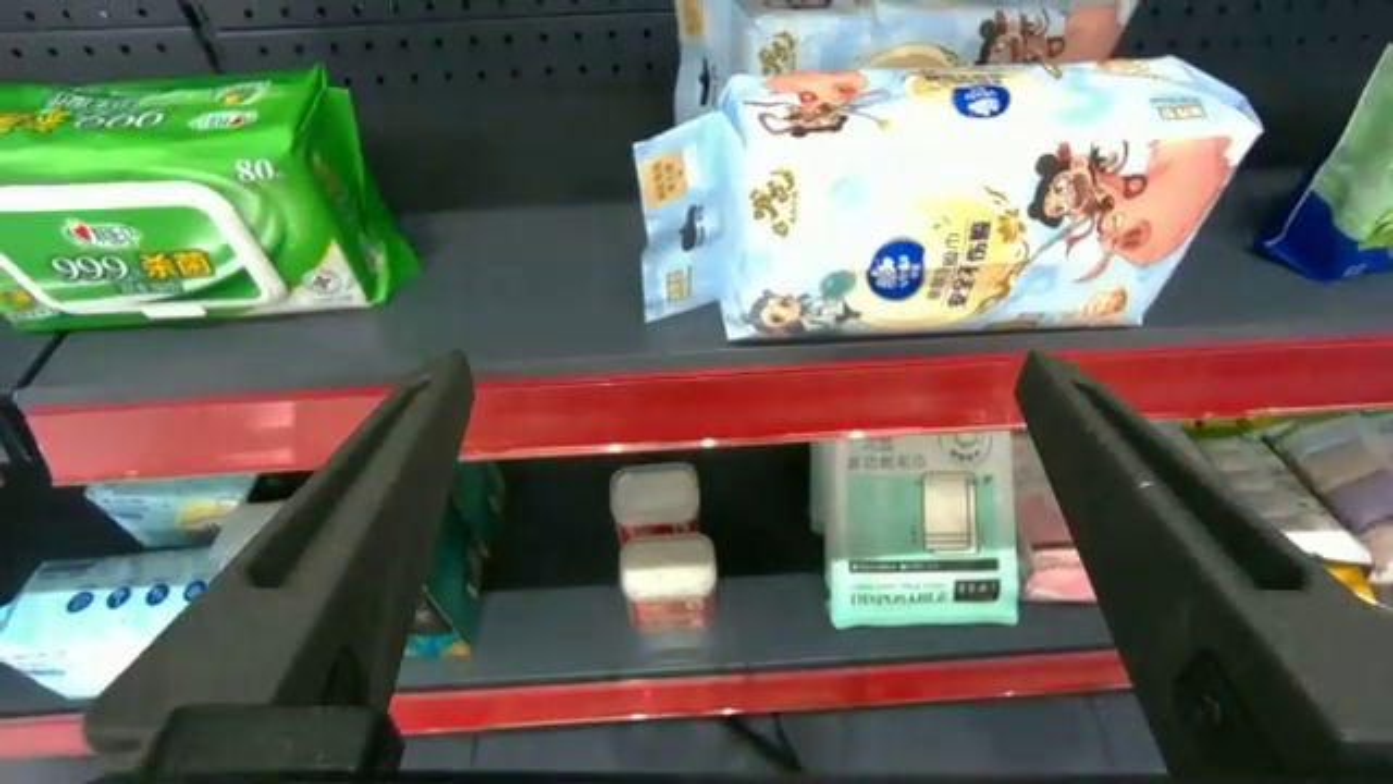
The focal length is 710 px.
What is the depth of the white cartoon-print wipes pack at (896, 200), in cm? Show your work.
True span ≈ 23.6 cm
Endpoints: (644, 211), (1221, 187)
Span in the image = √((1221 − 644)² + (211 − 187)²) = 577 px
Depth = focal length × true span ÷ span in the image = 710 × 23.6 ÷ 577 = 29.0 cm
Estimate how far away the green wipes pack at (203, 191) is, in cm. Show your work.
True span ≈ 10.7 cm
Endpoints: (197, 79), (210, 316)
Span in the image = √((210 − 197)² + (316 − 79)²) = 237 px
Depth = focal length × true span ÷ span in the image = 710 × 10.7 ÷ 237 = 32.1 cm
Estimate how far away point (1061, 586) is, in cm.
65.3
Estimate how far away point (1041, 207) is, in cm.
29.2
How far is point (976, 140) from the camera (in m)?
0.28
